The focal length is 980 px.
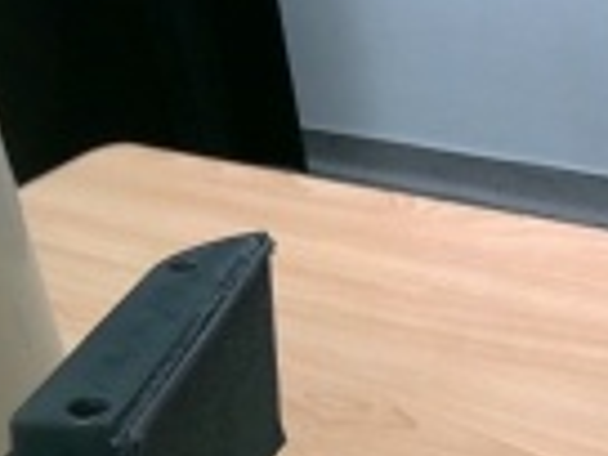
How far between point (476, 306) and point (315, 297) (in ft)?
0.30

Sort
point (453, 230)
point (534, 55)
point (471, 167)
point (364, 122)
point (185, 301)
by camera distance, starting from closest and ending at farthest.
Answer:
1. point (185, 301)
2. point (453, 230)
3. point (534, 55)
4. point (471, 167)
5. point (364, 122)

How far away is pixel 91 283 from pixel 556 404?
302 millimetres

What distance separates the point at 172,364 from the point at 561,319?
1.373ft

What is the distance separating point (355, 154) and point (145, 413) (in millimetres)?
2019

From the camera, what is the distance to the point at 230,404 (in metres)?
0.09

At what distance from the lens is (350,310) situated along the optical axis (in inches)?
20.46

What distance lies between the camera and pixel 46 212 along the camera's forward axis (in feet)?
2.33

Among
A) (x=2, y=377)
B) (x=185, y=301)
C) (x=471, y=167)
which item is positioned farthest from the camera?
(x=471, y=167)

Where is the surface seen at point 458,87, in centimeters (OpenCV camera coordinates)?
(29.2, -26.6, 181.5)

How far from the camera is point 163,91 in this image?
6.050 feet

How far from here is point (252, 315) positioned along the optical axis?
0.10 meters

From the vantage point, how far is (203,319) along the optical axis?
0.286ft

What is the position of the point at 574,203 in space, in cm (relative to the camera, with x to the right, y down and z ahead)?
(50.3, -4.6, 175.8)

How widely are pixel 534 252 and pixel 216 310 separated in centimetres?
46.4

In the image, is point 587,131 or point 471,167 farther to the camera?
point 471,167

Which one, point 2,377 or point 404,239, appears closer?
point 2,377

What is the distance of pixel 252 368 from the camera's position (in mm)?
96

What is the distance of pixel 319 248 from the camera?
590 millimetres

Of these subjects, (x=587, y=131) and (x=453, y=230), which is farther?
(x=587, y=131)

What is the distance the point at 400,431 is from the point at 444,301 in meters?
0.10

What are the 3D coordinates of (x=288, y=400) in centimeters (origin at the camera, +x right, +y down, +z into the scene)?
(-0.6, 8.0, 46.4)

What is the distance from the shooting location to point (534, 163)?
178.4cm
